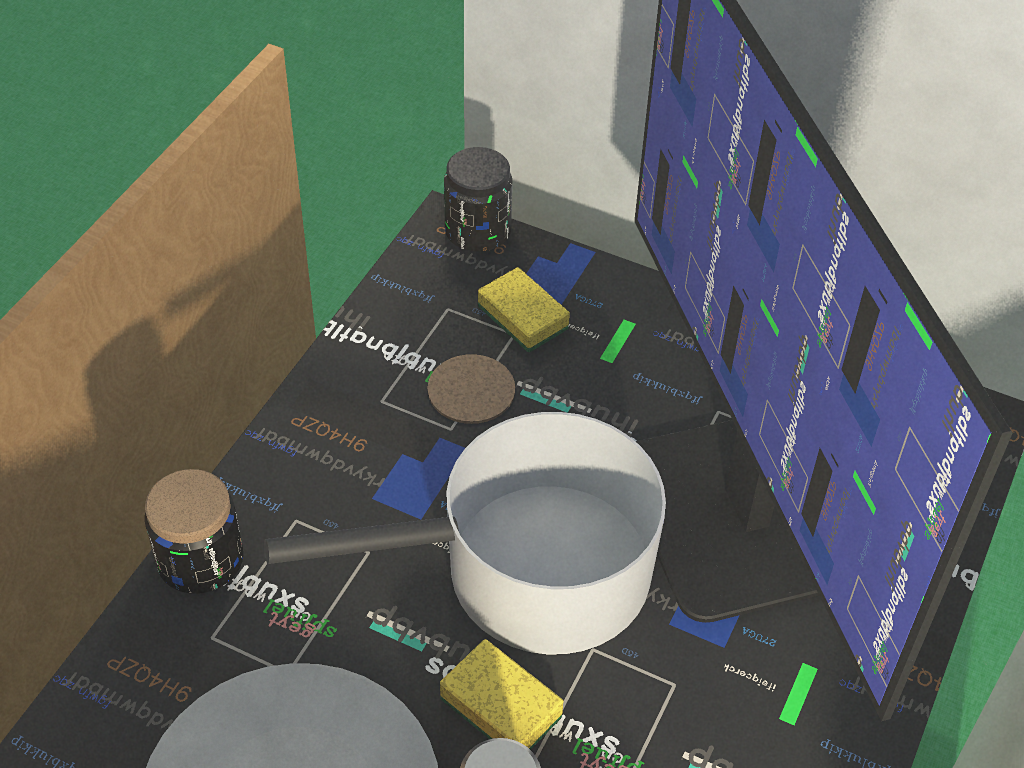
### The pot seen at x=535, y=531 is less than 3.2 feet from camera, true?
no

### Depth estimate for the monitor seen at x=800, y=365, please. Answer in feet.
4.2 feet

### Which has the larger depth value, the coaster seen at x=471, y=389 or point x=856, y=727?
the coaster seen at x=471, y=389

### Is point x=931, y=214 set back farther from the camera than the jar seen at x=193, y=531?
yes

